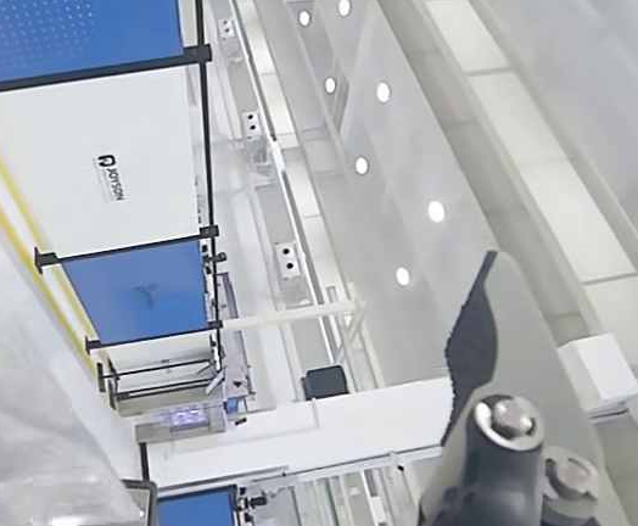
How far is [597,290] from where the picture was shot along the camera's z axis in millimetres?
5080

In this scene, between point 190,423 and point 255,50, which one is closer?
point 190,423

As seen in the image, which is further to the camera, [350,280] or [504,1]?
[350,280]

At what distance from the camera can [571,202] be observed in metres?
5.394

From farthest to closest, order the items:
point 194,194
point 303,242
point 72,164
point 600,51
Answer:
point 303,242
point 600,51
point 194,194
point 72,164

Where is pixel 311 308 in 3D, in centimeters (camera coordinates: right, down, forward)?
(-9.2, 51.6, 676.9)

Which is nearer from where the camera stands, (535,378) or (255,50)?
(535,378)

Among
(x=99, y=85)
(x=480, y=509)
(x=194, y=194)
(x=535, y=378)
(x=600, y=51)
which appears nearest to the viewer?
(x=480, y=509)

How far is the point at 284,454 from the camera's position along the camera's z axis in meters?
5.840

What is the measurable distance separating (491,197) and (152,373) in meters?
3.647

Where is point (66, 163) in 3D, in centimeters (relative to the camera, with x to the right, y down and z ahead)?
(-125.8, -50.0, 274.9)

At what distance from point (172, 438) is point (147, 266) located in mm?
2696

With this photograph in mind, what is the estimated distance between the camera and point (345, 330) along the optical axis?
709.6 cm

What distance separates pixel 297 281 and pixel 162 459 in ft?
8.275

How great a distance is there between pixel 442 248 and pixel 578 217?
149.6 centimetres

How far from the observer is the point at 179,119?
2.696 meters

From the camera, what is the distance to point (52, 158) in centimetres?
270.0

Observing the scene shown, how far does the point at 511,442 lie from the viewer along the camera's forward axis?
8.4 centimetres

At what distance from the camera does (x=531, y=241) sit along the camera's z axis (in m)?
5.876

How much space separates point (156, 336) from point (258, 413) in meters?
1.907

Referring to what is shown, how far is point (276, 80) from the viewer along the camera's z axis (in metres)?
7.202

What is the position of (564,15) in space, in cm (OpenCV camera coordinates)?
(201.3, -205.8, 512.1)

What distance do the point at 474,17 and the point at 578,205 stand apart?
2.029 metres
